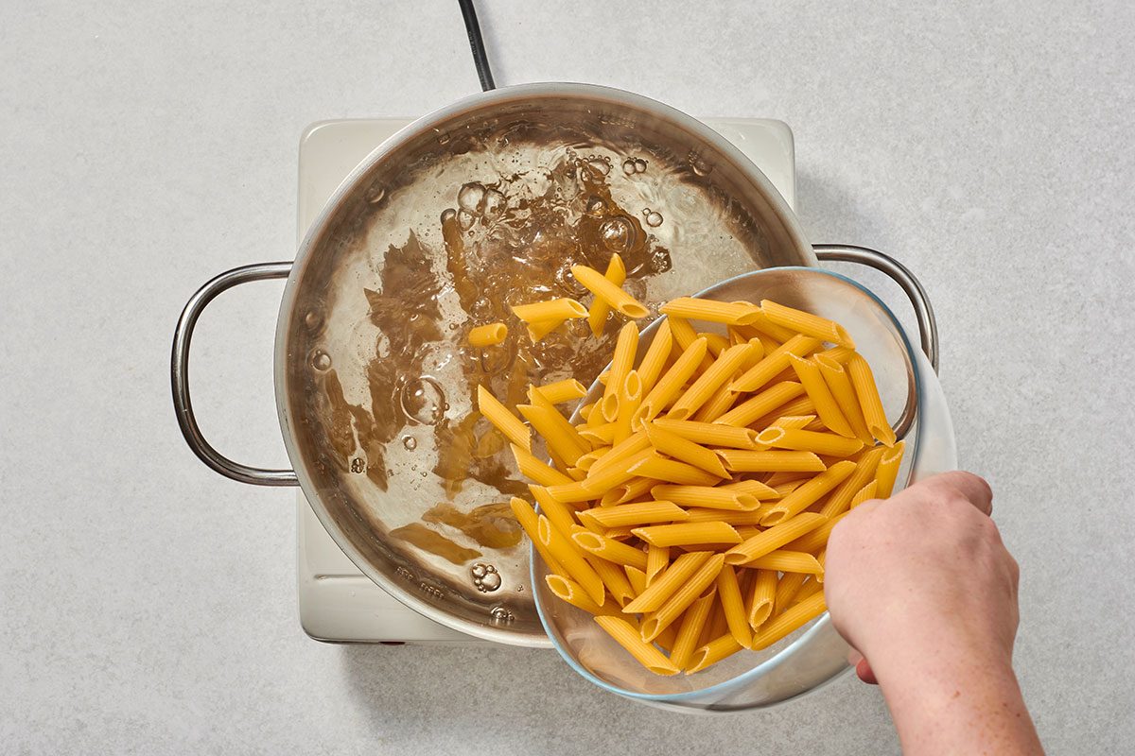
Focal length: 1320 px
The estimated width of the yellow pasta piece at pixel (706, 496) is 0.9 centimetres.
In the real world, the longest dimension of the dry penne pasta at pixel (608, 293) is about 4.3 centimetres.
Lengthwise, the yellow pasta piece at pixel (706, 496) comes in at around 4.7 centimetres.
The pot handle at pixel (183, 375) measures 10.4 centimetres across.
